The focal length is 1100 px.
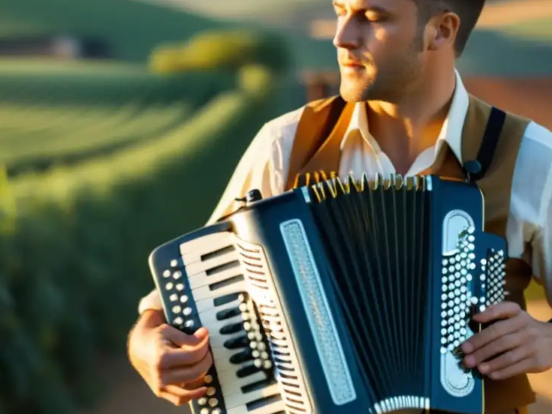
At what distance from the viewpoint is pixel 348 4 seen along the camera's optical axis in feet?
7.30

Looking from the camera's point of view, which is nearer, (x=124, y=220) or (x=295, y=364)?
(x=295, y=364)

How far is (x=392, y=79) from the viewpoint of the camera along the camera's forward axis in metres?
2.25

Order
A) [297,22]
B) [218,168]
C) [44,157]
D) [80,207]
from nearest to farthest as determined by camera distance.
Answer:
1. [80,207]
2. [218,168]
3. [44,157]
4. [297,22]

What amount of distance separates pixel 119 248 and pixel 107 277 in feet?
1.25

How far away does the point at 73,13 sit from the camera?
66.4 m

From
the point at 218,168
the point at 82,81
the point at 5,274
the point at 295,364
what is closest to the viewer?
the point at 295,364

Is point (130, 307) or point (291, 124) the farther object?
point (130, 307)

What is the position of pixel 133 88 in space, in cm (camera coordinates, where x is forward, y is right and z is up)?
(4423, -573, 475)

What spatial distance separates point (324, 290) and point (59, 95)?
1683 inches

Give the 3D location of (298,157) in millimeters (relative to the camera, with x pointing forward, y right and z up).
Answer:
(2377, 49, 106)

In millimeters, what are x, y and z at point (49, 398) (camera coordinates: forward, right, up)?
(5551, -1136, -961)

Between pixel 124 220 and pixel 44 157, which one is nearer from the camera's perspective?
pixel 124 220

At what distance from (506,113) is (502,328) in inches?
20.4

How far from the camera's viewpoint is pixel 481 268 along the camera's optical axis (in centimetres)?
212

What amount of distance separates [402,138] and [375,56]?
0.82 feet

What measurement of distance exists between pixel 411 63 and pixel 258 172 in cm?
41

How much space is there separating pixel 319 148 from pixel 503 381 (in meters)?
0.63

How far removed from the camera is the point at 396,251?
2144 millimetres

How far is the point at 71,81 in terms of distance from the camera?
45462 mm

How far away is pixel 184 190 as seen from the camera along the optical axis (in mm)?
8983

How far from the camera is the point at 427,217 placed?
2.14 m

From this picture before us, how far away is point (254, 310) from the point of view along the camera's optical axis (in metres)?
2.14
